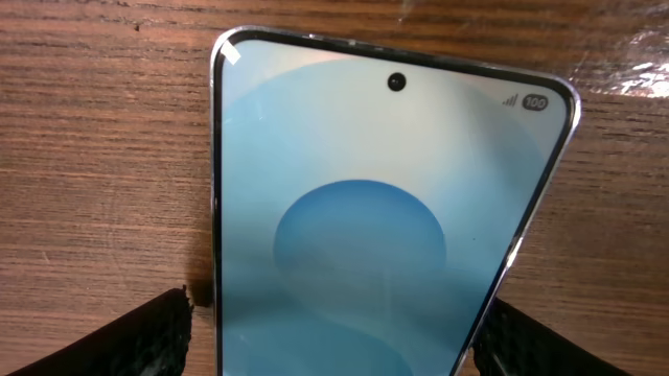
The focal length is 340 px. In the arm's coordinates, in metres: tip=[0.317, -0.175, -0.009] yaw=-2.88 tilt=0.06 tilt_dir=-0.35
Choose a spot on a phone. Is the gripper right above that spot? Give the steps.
Phone: at (387, 146)
Spot straight below the gripper: (331, 308)
Offset right in the picture ≈ 0.012 m
Offset up in the picture ≈ 0.049 m
Picture right, in the arm's axes = (cos(yaw), sin(yaw)) = (cos(-2.88), sin(-2.88)) = (-0.966, -0.259)
Picture up, in the arm's axes = (-sin(yaw), cos(yaw)) = (0.259, -0.966)
Move = offset right × picture right + offset up × picture up = 0.012 × (-0.966, -0.259) + 0.049 × (0.259, -0.966) = (0.001, -0.050) m
Goal = tip + move = (0.317, -0.175) + (0.001, -0.050) = (0.318, -0.225) m
Distance to move = √(0.001² + (-0.050)²) = 0.050 m
Lined up (within 0.02 m)? 0.050 ≥ 0.02, so no
